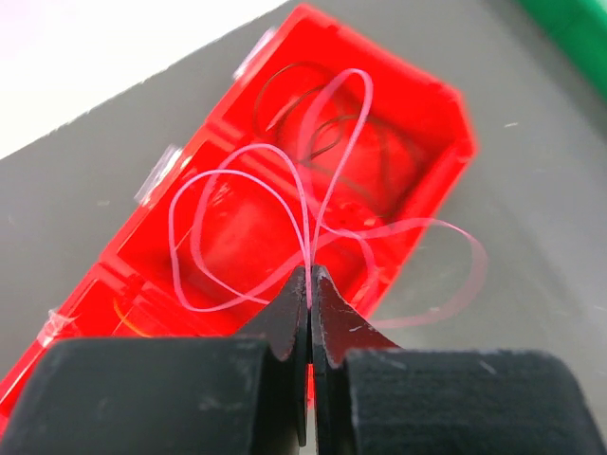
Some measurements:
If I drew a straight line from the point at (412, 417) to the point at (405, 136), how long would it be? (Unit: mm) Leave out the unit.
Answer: 333
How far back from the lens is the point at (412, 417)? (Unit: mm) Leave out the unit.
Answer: 30
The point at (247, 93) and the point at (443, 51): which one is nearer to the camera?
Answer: point at (247, 93)
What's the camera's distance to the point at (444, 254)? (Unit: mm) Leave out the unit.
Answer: 322
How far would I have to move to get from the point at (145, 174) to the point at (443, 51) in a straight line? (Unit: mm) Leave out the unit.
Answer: 307
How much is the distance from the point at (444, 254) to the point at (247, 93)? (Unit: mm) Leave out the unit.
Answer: 210
